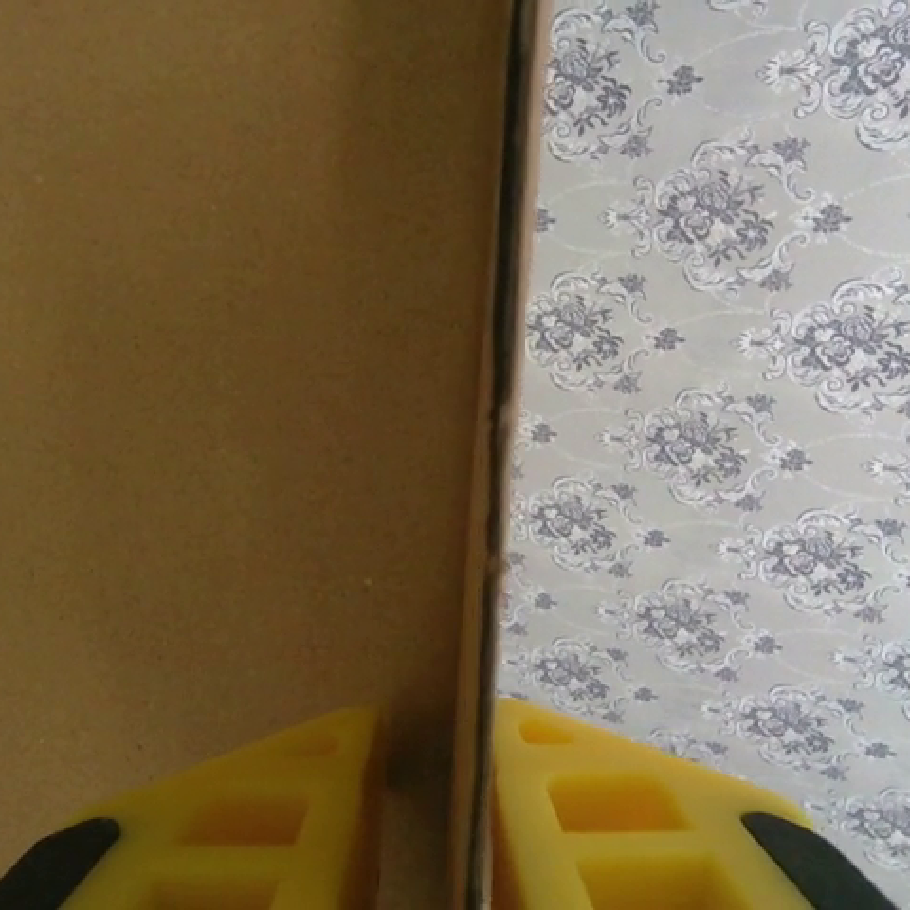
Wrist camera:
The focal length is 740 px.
The left-right offset of the cardboard at (x=156, y=264) with respect to the end effector is 4 cm left.
